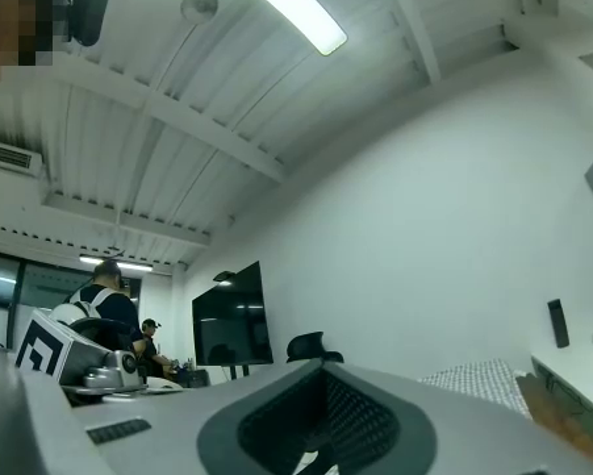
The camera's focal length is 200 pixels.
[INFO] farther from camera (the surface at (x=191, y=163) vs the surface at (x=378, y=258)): surface at (x=191, y=163)
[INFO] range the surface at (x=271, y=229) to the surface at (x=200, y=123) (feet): 4
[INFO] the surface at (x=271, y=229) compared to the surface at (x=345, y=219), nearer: surface at (x=345, y=219)
